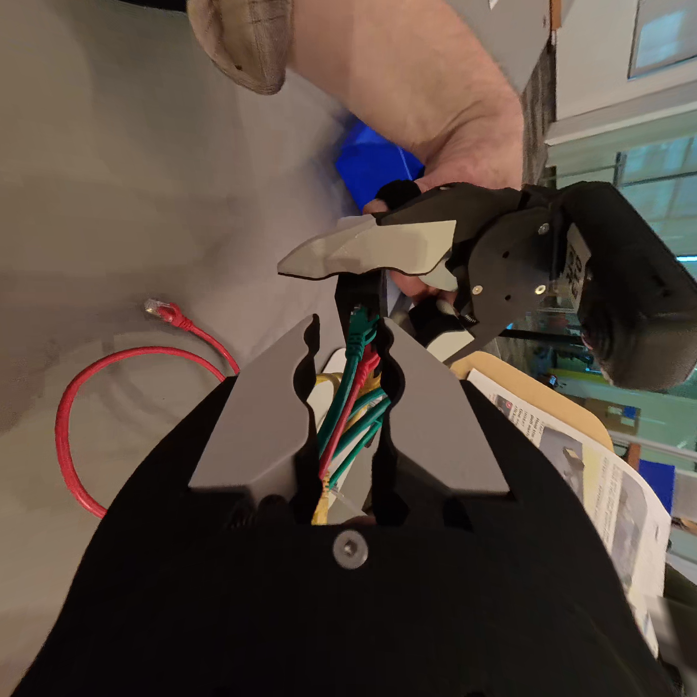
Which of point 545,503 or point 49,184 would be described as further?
point 49,184

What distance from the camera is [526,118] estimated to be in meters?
3.247

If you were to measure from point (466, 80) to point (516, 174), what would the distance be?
6.5cm

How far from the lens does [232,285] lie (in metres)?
0.296

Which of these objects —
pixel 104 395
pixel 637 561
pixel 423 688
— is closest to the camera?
pixel 423 688

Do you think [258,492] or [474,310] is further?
[474,310]

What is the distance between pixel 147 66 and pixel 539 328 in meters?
5.228

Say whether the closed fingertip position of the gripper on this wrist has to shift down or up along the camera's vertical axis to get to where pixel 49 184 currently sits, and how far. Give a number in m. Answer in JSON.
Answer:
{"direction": "up", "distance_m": 0.094}

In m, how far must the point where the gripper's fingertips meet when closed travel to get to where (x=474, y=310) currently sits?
0.081

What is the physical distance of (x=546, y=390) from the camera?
374mm

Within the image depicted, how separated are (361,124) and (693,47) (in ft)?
17.896

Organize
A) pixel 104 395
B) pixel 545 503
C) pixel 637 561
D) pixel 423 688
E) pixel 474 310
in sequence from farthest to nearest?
pixel 637 561
pixel 104 395
pixel 474 310
pixel 545 503
pixel 423 688

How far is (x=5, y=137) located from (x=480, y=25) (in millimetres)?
1028

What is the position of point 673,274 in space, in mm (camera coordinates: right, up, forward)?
(116, 27, 105)

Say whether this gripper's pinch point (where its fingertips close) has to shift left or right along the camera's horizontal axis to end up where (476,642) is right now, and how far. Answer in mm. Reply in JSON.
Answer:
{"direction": "right", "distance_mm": 17}

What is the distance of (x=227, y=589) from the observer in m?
0.045

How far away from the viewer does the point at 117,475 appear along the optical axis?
246mm

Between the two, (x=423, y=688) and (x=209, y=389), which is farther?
(x=209, y=389)

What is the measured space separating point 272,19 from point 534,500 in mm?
261

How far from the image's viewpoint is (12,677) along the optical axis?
0.215 meters

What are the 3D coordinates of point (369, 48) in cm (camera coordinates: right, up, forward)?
(1.2, 18.1, 17.6)

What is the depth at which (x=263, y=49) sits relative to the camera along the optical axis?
0.178 metres

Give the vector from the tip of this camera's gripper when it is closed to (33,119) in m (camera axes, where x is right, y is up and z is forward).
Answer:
(-0.199, 0.130, 0.032)

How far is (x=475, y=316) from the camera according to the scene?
0.604 ft

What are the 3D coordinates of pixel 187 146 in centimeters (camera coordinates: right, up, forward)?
(-13.8, 17.3, 24.9)

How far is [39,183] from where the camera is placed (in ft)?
0.624

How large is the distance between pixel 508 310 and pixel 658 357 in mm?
86
